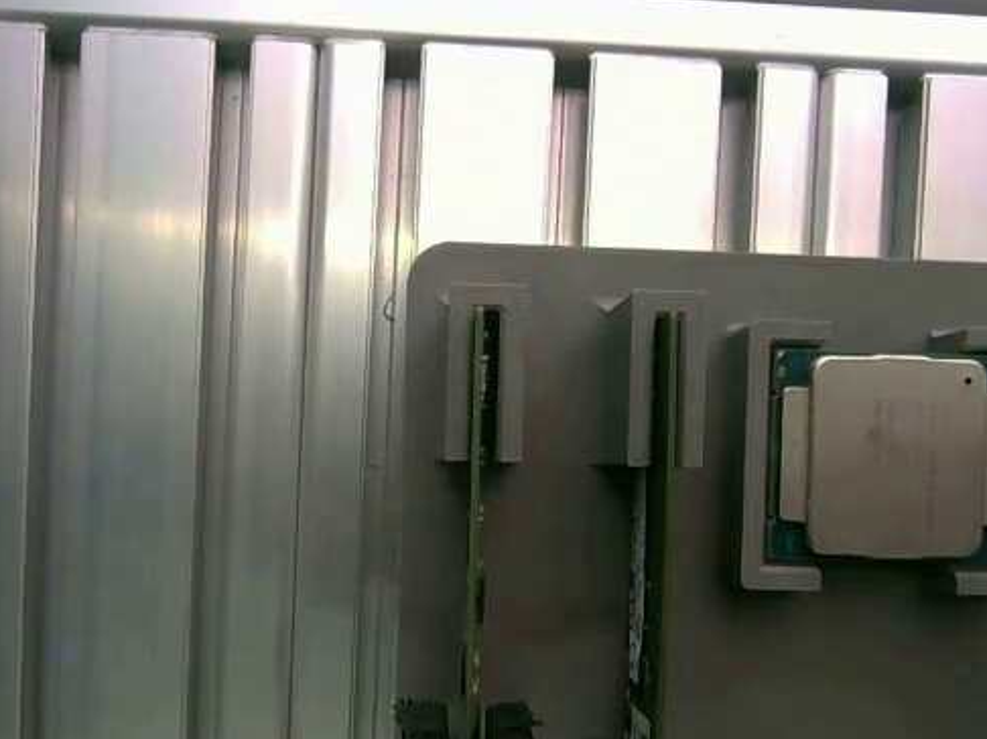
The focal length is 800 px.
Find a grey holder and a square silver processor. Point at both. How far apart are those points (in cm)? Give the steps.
Grey holder: at (557, 589), depth: about 18.1 cm
Square silver processor: at (892, 457), depth: about 16.8 cm
Offset across the image: about 7.5 cm
Depth offset = 18.1 - 16.8 = 1.3 cm
Total distance = sqrt(offset across the image^2 + depth offset^2) = sqrt(7.5^2 + 1.3^2) = 7.6 cm
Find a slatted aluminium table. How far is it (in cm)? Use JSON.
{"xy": [193, 384], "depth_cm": 18.7}
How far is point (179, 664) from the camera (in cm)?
18.8
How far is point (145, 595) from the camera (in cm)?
18.8
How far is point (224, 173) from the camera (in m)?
0.19
